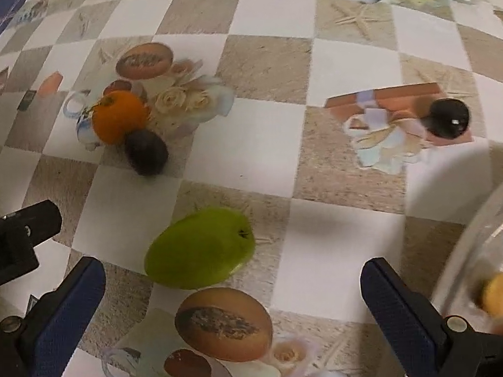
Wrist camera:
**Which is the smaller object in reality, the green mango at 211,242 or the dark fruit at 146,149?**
the dark fruit

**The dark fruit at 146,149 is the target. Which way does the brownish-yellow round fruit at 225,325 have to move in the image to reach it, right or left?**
left

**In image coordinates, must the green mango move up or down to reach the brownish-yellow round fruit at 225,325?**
down

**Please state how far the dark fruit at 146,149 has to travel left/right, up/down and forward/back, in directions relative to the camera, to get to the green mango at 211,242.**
right: 0.040 meters, down: 0.045 meters, back: 0.036 meters

